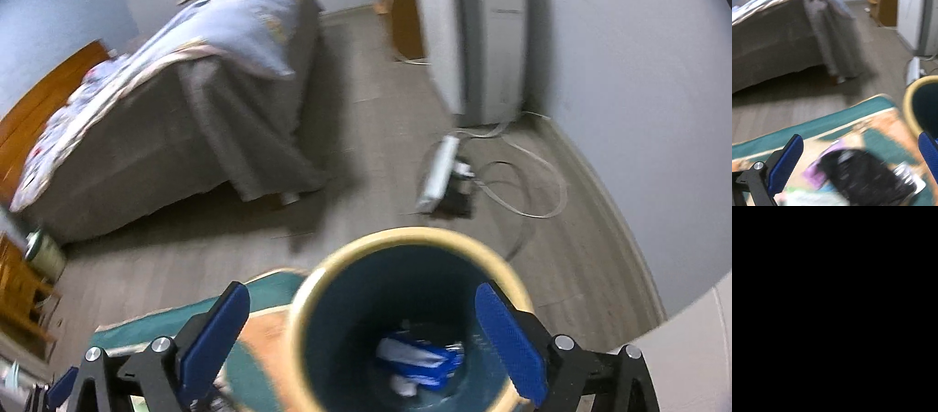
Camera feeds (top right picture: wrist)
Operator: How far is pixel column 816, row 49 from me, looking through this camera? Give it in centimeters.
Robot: Approximately 62.1 centimeters
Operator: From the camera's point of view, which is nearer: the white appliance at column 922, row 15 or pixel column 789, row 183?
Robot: Pixel column 789, row 183
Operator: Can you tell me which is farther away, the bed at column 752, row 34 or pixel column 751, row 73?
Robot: Pixel column 751, row 73
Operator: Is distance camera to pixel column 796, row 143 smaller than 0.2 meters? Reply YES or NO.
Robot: YES
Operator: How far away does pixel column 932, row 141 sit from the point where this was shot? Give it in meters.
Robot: Approximately 0.082 meters
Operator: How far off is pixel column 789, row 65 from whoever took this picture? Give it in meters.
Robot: Approximately 0.682 meters
